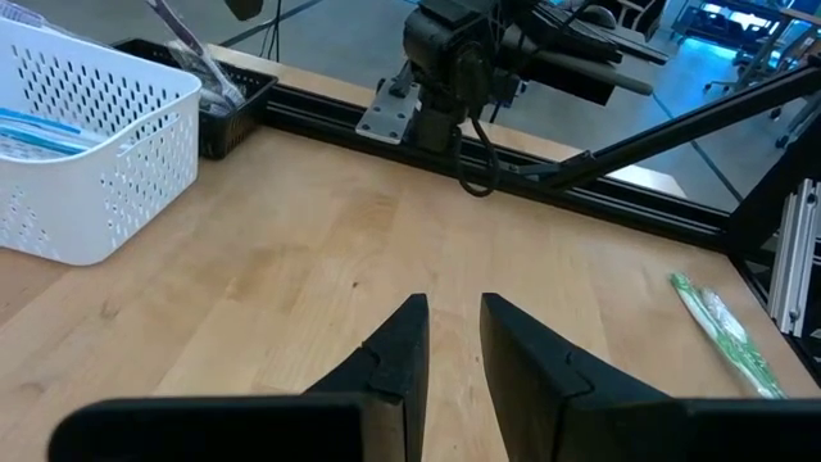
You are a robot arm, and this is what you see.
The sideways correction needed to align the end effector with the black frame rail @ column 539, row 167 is 12.5 cm right.
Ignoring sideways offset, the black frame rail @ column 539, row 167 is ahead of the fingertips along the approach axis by 35.3 cm.
